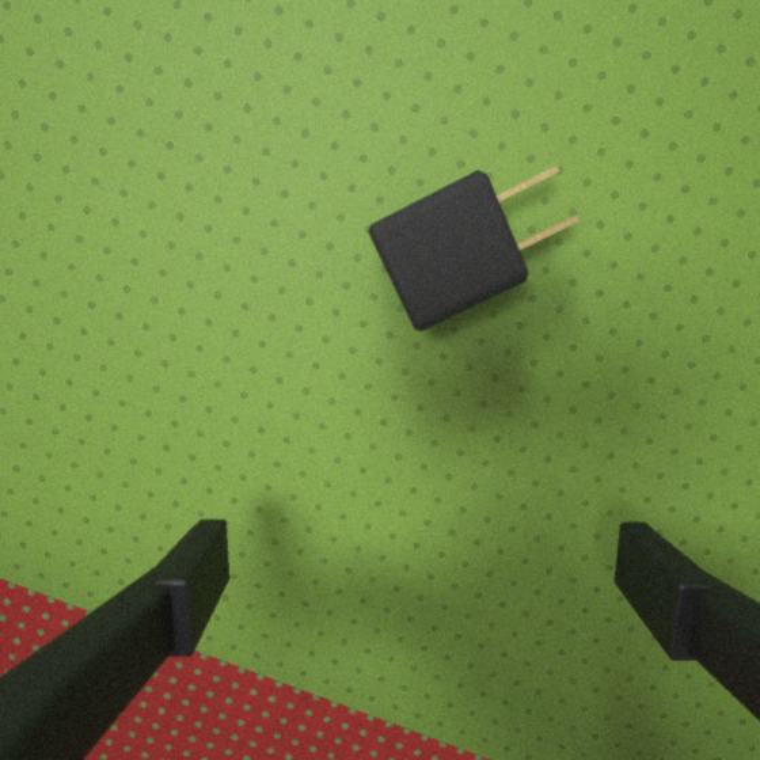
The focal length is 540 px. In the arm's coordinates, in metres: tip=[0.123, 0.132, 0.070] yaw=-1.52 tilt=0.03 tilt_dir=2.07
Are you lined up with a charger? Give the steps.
Charger: at (455, 249)
Spot straight below the gripper: (417, 496)
Offset right in the image: about 0.006 m
Offset up in the image: about 0.073 m
Image right, in the arm's axes = (cos(yaw), sin(yaw)) = (cos(-1.52), sin(-1.52)) = (0.051, -0.999)
Image up, in the arm's axes = (-sin(yaw), cos(yaw)) = (0.999, 0.051)
Move = offset right * image right + offset up * image up = 0.006 * (0.051, -0.999) + 0.073 * (0.999, 0.051) = (0.073, -0.002) m
New position = tip + move = (0.123, 0.132) + (0.073, -0.002) = (0.196, 0.130) m
Distance to move = sqrt(0.073^2 + (-0.002)^2) = 0.073 m
Lined up (within 0.02 m)? 0.073 >= 0.02, so no
